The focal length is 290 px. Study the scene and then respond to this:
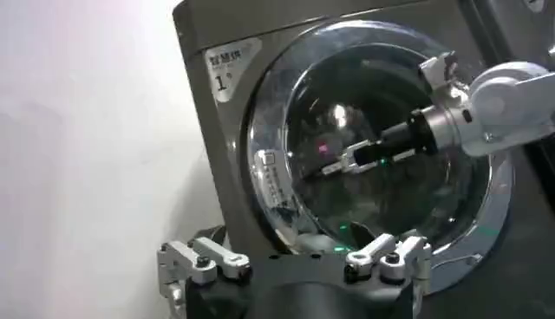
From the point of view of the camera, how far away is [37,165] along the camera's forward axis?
1.261 m

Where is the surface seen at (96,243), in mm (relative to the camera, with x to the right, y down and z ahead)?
(-774, 341, 1211)

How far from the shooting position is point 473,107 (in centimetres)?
37.7

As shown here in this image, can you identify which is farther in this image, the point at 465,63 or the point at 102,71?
the point at 102,71

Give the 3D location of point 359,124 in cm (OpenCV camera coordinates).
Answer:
(18.0, -8.6, 63.5)

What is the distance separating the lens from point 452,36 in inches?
27.65

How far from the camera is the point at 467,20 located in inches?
28.55

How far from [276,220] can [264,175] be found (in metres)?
0.085

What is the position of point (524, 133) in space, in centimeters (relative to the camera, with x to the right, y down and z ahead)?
(31.9, -3.9, 36.8)

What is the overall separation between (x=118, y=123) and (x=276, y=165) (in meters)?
1.100

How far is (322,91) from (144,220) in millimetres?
1013

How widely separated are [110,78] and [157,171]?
52.4 centimetres

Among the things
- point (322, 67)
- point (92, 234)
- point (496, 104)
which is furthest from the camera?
point (92, 234)

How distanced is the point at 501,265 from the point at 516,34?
22.11 inches

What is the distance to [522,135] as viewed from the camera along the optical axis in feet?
1.219

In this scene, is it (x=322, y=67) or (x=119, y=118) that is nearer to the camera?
(x=322, y=67)

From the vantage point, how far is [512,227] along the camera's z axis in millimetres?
644

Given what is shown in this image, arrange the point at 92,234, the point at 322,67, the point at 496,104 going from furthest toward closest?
1. the point at 92,234
2. the point at 322,67
3. the point at 496,104

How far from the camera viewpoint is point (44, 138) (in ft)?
4.230

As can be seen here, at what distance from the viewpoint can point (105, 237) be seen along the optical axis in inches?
47.96

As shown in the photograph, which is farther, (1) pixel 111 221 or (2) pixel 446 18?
(1) pixel 111 221

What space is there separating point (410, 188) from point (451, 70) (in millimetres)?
318

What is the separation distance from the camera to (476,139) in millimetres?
386
